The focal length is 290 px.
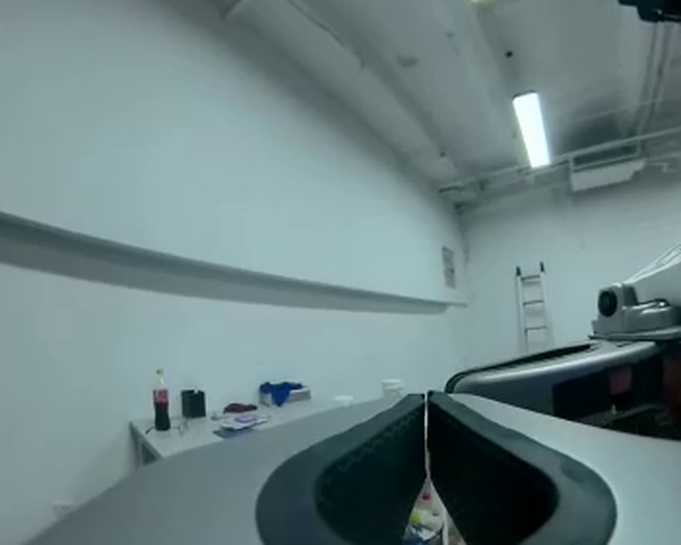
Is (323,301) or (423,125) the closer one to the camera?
(323,301)

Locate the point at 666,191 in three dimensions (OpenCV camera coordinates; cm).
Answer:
(424.7, -104.2, 227.9)

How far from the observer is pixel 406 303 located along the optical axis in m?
3.052

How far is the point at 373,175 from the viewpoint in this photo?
2699 mm

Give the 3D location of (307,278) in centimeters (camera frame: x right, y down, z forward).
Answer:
(-21.5, 3.9, 194.7)

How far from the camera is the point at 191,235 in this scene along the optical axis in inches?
56.29

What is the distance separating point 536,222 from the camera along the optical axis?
355.1cm

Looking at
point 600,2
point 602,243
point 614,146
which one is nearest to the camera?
point 600,2

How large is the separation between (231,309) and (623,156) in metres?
4.351

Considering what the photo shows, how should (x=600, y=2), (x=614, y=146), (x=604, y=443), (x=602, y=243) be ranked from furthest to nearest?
(x=602, y=243) → (x=614, y=146) → (x=600, y=2) → (x=604, y=443)

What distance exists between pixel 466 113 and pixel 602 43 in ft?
5.079

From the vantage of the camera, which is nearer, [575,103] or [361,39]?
[361,39]

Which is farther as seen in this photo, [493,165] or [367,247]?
[493,165]

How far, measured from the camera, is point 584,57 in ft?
5.500

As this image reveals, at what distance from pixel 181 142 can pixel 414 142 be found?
2.358m

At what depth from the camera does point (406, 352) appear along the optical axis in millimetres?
2894

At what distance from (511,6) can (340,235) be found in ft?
7.579

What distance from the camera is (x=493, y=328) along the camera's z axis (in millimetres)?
3750

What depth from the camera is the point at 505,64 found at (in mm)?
1991

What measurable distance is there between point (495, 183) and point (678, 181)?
268.5 cm

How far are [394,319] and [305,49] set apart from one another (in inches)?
98.83

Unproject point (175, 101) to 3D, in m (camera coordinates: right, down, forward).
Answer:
(-0.920, -0.872, 1.390)

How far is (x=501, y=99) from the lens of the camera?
7.681 feet
